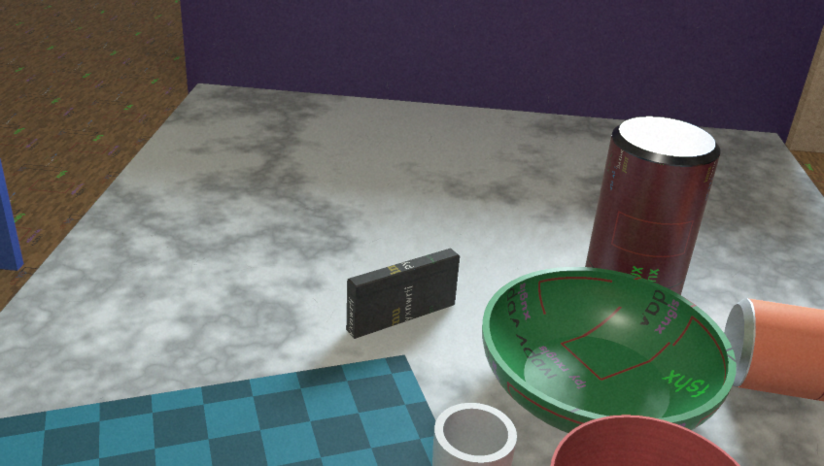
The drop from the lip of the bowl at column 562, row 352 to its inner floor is 3cm.
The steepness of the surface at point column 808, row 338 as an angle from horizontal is 36°.
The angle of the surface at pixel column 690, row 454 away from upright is 0°.
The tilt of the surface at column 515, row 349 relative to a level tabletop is 35°.
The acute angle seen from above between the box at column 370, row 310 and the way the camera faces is 55°.
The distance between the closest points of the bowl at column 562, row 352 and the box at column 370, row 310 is 4cm.
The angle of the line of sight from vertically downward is 59°.
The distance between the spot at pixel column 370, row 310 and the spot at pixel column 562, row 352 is 12cm.
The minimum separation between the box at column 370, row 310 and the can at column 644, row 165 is 9cm.
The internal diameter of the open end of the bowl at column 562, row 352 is 13cm.
